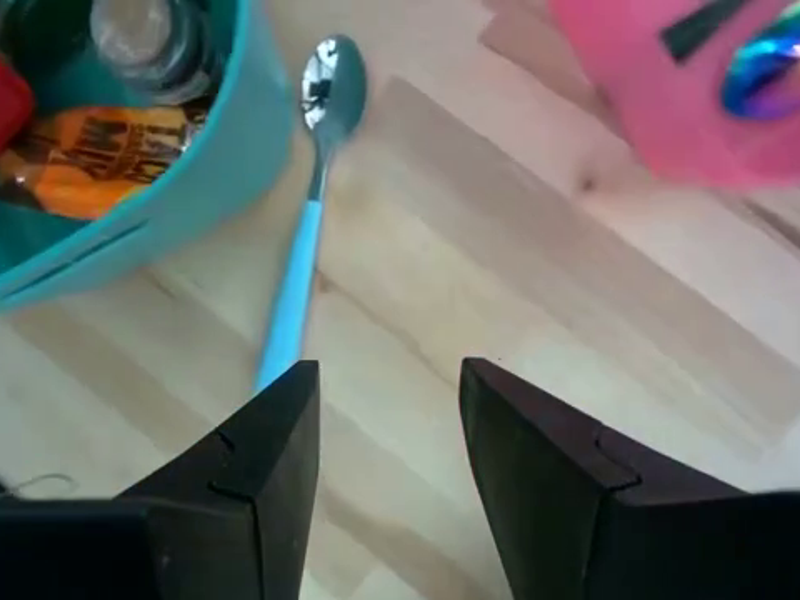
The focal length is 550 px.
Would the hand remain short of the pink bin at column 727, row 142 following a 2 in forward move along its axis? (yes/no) Yes
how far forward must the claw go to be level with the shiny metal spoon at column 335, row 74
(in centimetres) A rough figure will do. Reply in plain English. To be level with the shiny metal spoon at column 335, row 74, the gripper must still advance 16 cm.
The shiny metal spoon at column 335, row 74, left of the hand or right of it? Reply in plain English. Horizontally, the shiny metal spoon at column 335, row 74 is offset from the gripper to the left.
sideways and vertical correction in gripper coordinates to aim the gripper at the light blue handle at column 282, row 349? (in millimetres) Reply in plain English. In the end effector's frame, pointing the fingers straight at the light blue handle at column 282, row 349 calls for a shift of 41 mm left and 49 mm down.
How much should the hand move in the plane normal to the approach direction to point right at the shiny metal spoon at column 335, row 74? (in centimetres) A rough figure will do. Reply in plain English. In the gripper frame, pointing the fingers straight at the shiny metal spoon at column 335, row 74 calls for a shift of 2 cm left and 6 cm up.
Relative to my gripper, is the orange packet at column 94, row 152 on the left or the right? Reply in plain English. Relative to my fingers, the orange packet at column 94, row 152 is on my left.
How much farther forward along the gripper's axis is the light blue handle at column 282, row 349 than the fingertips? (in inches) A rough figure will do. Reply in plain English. The forward offset of the light blue handle at column 282, row 349 from the gripper's fingertips along the approach axis is 5 in.
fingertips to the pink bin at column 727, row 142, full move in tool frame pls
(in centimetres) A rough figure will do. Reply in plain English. Measured from the fingertips in gripper coordinates, the pink bin at column 727, row 142 lies 11 cm right, 4 cm up and 9 cm forward.
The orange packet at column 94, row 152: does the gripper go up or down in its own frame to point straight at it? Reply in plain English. To aim directly at the orange packet at column 94, row 152, the end effector must shift, in its own frame, up.
